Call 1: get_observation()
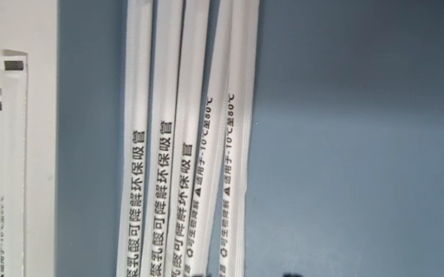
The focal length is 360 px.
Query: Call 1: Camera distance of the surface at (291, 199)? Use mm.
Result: 177
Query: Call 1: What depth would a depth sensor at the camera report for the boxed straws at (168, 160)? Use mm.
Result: 183
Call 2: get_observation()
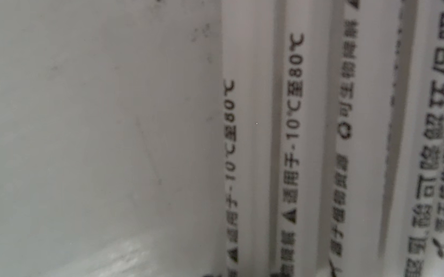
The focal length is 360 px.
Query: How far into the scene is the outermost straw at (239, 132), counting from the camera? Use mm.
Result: 90
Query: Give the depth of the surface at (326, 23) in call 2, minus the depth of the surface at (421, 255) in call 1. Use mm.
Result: -91
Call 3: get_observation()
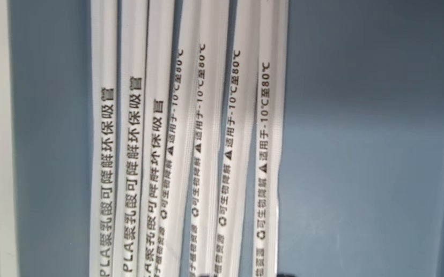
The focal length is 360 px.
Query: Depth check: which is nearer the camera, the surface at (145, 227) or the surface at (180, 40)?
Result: surface at (180, 40)
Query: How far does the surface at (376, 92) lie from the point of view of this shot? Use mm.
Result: 152
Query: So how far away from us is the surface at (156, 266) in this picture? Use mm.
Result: 183
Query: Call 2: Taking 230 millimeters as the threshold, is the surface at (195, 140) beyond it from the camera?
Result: no
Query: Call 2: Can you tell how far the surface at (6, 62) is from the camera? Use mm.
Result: 85
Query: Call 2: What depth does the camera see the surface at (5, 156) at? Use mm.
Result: 92
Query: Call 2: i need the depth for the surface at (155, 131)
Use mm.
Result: 91
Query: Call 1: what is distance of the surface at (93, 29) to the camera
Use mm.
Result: 166
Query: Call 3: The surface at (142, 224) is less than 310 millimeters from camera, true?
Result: yes
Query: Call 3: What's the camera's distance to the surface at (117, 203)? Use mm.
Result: 184
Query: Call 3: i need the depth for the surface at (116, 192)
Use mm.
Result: 184
